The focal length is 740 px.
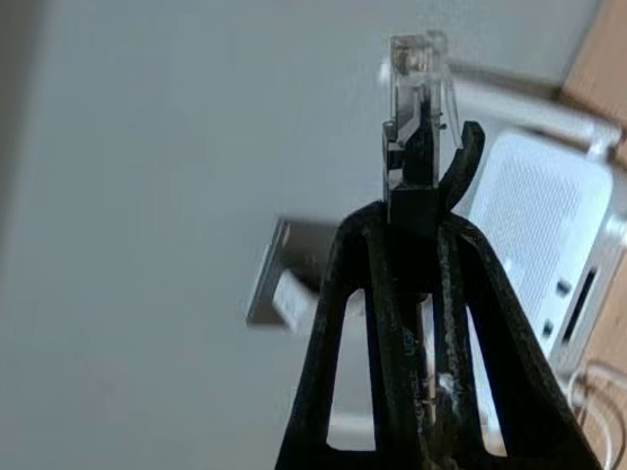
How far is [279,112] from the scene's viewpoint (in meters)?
0.460

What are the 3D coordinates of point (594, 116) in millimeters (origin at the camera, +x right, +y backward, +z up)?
(213, -549, 90)

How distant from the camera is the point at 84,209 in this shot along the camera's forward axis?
435mm

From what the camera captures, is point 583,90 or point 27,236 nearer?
point 27,236

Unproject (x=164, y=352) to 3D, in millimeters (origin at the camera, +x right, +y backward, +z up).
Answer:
(-103, -511, -81)

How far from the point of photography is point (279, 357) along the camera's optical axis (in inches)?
22.09

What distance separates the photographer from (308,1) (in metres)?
0.434

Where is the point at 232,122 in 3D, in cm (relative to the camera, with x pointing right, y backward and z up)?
(-4.8, -45.1, 6.8)

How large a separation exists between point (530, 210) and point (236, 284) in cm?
22.8

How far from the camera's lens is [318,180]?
0.498 meters

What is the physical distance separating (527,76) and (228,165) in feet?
0.784

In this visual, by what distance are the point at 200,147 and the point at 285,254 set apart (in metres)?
0.107

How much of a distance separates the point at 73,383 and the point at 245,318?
4.84 inches

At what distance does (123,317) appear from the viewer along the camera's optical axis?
0.483 m

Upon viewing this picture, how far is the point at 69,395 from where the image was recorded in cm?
49.4

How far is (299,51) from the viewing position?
0.447 m

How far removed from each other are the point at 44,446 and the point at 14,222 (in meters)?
0.174

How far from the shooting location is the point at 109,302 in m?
0.473

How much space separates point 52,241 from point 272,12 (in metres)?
0.185
